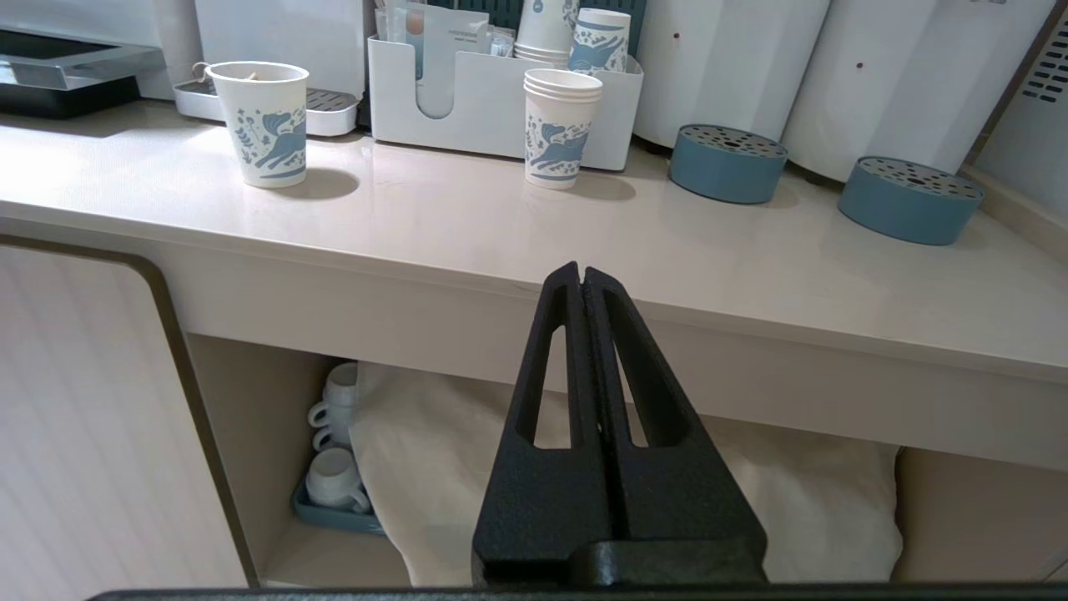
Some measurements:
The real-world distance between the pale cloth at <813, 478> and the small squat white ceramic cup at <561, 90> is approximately 21.0 inches.
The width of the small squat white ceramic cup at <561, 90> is 2.3 inches.
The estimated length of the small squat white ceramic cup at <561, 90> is 4.3 inches.
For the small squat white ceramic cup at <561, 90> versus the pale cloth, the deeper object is the pale cloth.
